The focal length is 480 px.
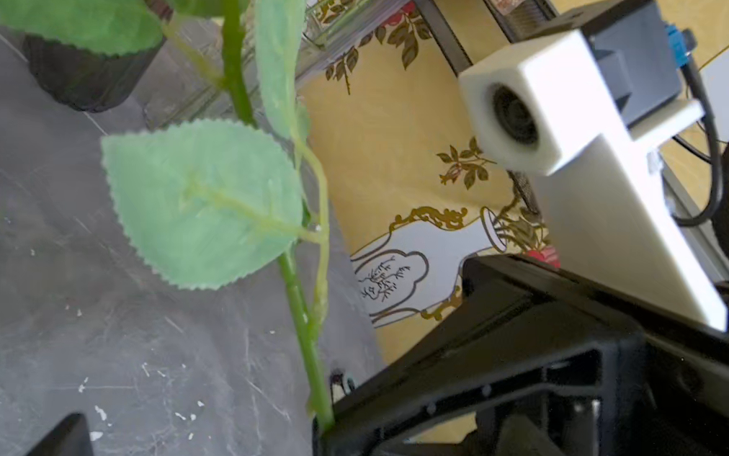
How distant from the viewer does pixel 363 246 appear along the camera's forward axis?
83.7 centimetres

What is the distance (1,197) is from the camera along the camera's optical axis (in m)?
0.311

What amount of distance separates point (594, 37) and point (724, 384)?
84 millimetres

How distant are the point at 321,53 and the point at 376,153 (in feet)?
0.728

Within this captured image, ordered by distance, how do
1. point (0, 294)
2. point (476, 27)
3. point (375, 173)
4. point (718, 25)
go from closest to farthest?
point (0, 294), point (718, 25), point (476, 27), point (375, 173)

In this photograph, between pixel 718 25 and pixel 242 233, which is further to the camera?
pixel 718 25

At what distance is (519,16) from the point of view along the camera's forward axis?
2.229 feet

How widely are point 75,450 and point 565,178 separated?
14.5cm

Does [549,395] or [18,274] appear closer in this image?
[549,395]

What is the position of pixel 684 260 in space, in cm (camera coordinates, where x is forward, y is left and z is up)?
(14.5, -8.3, -0.7)

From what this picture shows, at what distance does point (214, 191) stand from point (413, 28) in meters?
0.822

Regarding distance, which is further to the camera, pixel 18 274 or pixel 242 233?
pixel 18 274

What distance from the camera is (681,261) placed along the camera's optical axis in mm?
145

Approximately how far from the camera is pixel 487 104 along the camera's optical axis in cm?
15.3

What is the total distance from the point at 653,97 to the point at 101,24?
0.141m

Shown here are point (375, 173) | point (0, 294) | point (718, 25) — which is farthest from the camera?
point (375, 173)

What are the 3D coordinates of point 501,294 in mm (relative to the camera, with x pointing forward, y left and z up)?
(169, -42, -19)

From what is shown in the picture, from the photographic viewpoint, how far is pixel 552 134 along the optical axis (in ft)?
0.446

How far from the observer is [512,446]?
0.312 feet

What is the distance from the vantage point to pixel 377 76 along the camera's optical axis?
86.2 centimetres

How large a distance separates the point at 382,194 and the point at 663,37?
0.695m

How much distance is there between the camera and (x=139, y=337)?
1.209 ft

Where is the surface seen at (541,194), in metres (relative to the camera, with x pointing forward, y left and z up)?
(0.175, -0.058, 0.012)
